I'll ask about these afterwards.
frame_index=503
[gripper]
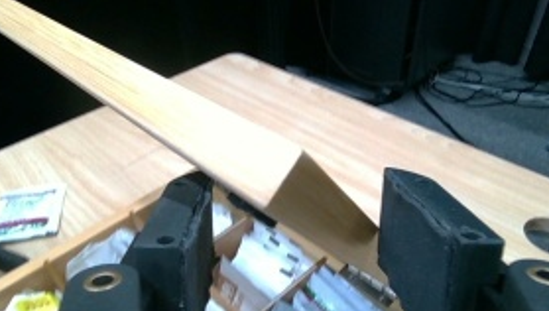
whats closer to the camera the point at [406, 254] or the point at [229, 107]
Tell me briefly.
The point at [406, 254], it seems.
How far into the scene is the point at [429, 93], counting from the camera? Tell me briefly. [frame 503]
It's 190.5 cm away.
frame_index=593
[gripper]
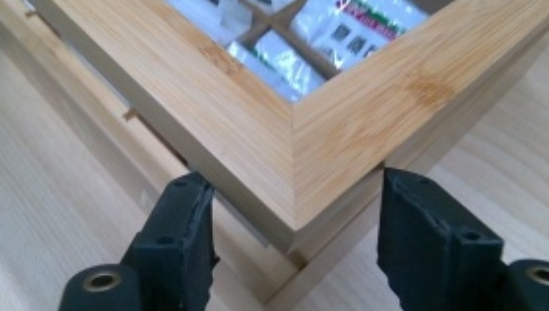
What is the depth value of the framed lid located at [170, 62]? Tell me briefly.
That's 10.6 cm.
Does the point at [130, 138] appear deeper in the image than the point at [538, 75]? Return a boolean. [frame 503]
false
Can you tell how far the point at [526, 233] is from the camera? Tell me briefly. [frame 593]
21.6 cm or so.
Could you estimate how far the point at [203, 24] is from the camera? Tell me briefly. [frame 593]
The depth is 17.8 cm.
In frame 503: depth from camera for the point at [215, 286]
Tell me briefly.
Depth: 29.5 cm.
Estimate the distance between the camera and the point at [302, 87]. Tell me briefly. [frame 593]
16.5 cm or so.
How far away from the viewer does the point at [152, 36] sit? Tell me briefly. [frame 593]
The depth is 11.3 cm.
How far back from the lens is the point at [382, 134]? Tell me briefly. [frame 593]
Maybe 9.9 cm.
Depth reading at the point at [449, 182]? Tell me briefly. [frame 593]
Maybe 22.8 cm.
